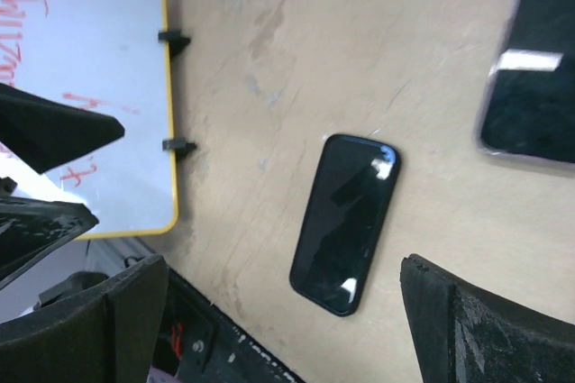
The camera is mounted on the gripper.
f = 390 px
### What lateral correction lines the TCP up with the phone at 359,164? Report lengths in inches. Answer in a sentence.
Lining my fingers up with the phone at 359,164 takes a sideways move of 2.4in right.

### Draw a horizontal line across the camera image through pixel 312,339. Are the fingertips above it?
Yes.

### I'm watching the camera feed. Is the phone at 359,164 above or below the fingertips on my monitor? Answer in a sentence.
In the picture, the phone at 359,164 is above the fingertips.

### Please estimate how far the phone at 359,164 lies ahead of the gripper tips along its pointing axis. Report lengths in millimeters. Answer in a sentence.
Ignoring sideways offset, the phone at 359,164 is ahead of the fingertips along the tool axis by 162mm.

